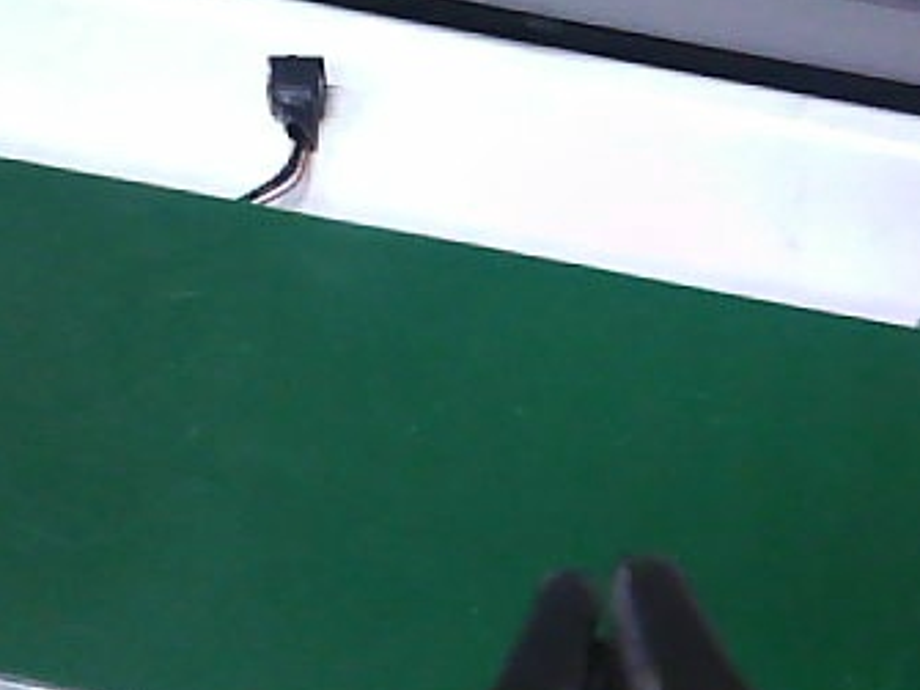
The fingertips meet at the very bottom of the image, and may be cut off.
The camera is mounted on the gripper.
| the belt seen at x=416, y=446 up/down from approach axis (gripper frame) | 8cm down |
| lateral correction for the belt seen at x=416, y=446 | left |
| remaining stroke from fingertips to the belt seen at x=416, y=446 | 20cm |
